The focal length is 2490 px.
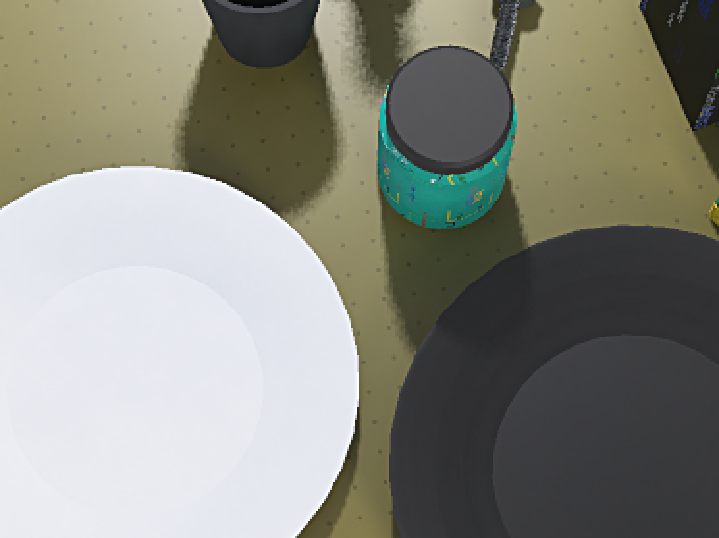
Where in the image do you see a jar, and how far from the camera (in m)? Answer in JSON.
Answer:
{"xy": [446, 137], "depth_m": 1.150}

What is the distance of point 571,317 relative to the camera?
122.1 cm

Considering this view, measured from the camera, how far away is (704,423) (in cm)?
121.1

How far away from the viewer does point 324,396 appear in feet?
3.94

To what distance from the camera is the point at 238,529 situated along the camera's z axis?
3.893ft

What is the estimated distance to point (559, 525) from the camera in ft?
3.93

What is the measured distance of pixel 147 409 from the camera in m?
1.21

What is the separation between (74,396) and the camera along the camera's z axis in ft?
3.98

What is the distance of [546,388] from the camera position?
121.5 cm

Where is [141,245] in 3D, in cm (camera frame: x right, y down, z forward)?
(-10.7, -1.1, 122.9)

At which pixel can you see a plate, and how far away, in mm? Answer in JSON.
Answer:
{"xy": [637, 469], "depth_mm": 1205}
